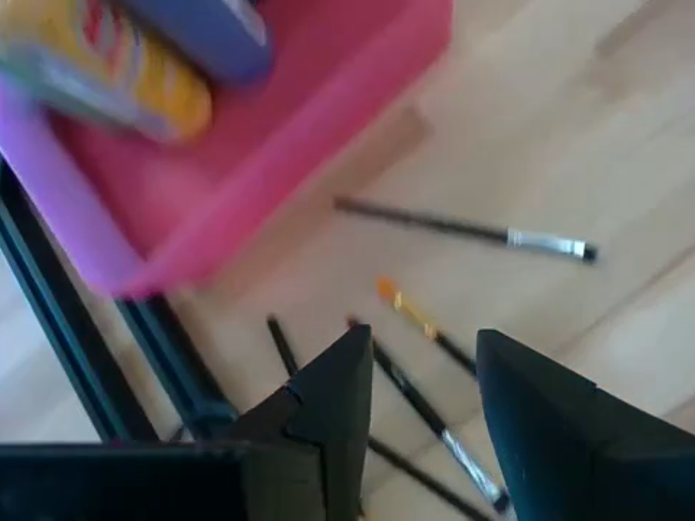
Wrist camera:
larger camera distance the point at (259,329) or the point at (345,388) = the point at (259,329)
depth of the point at (535,112) = 259 mm
camera-to-point at (196,251) distance = 267 mm
nearer the camera, the point at (103,308) or the point at (539,469) = the point at (539,469)
Euclidean the point at (259,329)–the point at (196,251) = 62 mm
